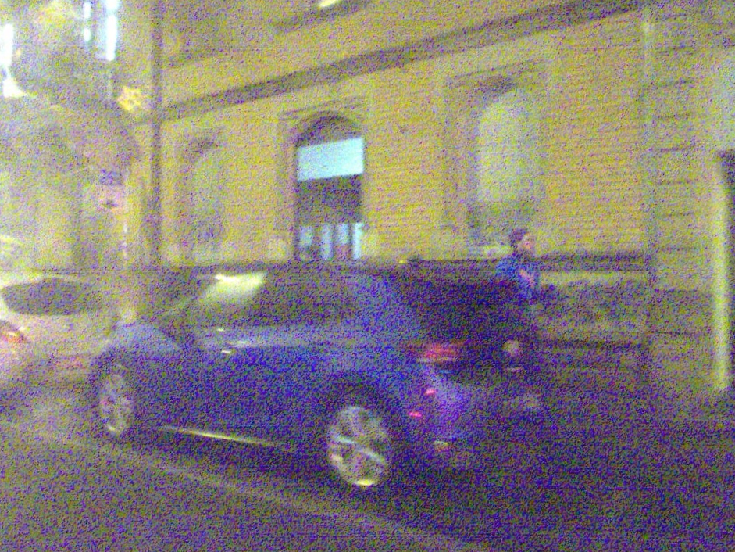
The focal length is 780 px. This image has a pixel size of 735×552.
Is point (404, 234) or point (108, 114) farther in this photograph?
point (108, 114)

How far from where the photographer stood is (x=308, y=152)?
11.7 m

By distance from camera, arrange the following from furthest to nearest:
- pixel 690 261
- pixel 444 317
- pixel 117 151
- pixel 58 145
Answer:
pixel 58 145, pixel 117 151, pixel 690 261, pixel 444 317

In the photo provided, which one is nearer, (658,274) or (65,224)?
(658,274)

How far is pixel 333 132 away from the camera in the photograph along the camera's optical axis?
35.8 ft

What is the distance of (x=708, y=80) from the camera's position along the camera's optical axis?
23.9 feet

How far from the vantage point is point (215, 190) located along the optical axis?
1274 centimetres

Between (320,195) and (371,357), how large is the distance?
21.1 feet

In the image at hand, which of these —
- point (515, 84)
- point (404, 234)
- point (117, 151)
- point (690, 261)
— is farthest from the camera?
point (117, 151)

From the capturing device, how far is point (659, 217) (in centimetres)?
753

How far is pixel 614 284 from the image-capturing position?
7896 mm

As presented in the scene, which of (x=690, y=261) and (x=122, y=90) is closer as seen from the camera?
(x=690, y=261)

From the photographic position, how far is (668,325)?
746 cm

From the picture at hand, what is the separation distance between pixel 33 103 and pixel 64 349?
9475 mm

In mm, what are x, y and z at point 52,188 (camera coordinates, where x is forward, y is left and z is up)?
(15274, 6126, 1674)

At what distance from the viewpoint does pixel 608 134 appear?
26.0 feet

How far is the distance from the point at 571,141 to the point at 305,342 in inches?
168

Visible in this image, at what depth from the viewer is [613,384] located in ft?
25.7

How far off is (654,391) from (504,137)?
10.7ft

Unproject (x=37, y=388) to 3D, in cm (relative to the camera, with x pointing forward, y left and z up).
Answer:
(840, 351, -117)

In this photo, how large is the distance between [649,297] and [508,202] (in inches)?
80.9

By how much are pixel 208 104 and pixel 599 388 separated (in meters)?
7.56

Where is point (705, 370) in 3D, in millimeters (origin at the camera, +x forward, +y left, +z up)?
(7132, -3111, -846)
